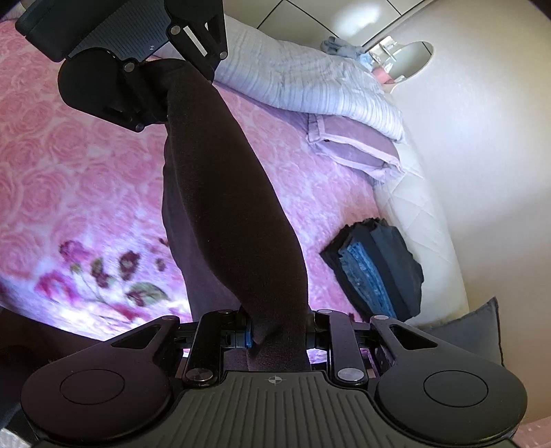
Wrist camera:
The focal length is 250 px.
[request] What is the depth value of the bed at column 85, row 172? Use millimetres. Just the number.
[reply] 458
[request] What is the depth value of the point at column 421, row 242? Use millimetres. Just the number.
[reply] 918
[request] What is the depth value of the point at column 290, row 357? Use millimetres. Just the number.
[reply] 94
[request] What is the depth value of the point at column 274, row 341? Use millimetres. Just the number.
[reply] 96
[request] What is the depth value of the point at column 47, row 209? Use millimetres. Just the number.
[reply] 381
[request] What is the depth value of the point at column 251, row 33? Use millimetres. Just the number.
[reply] 903
[request] What depth would a depth sensor at the camera report for the point at column 261, row 26? Use millimetres. Just the number.
[reply] 1688
